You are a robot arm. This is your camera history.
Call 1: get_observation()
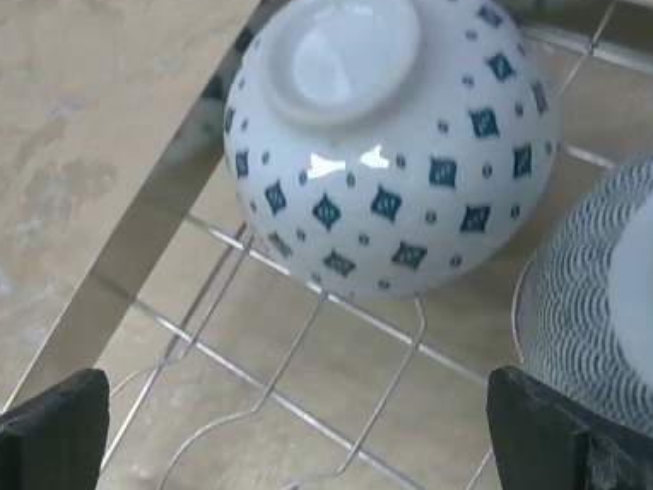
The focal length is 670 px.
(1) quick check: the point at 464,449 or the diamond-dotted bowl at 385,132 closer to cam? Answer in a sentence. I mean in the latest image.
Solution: The diamond-dotted bowl at 385,132 is closer.
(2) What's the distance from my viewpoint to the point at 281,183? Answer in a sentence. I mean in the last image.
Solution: It's about 208 mm away.
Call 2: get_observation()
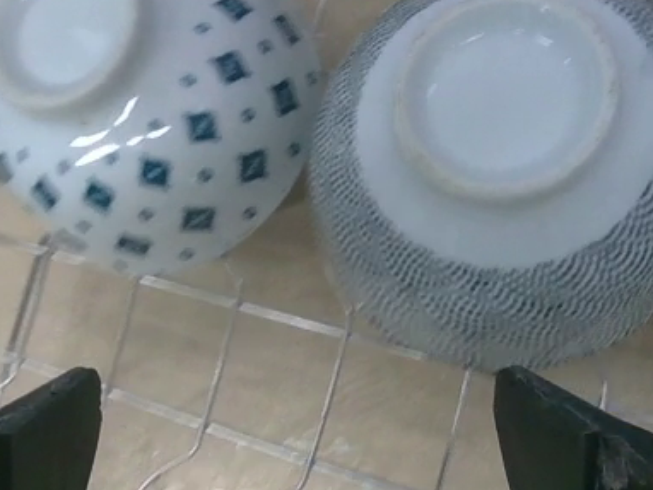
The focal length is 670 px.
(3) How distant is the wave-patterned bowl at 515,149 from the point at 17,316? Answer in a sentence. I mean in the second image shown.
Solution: The distance is about 233 mm.
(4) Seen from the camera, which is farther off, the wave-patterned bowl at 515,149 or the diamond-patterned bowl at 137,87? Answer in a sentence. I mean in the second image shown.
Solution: The farther one is the diamond-patterned bowl.
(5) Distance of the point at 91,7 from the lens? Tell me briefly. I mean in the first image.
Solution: Looks like 404 mm.
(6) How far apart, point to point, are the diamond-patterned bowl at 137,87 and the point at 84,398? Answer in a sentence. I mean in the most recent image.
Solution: It's about 85 mm.
